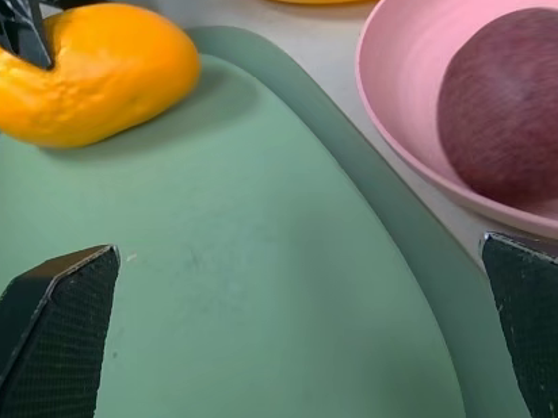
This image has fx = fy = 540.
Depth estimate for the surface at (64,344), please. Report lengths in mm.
72
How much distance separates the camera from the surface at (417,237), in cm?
18.6
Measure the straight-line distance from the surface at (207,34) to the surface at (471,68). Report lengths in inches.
6.6
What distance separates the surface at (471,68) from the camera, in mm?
180
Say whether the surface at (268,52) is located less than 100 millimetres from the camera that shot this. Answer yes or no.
no
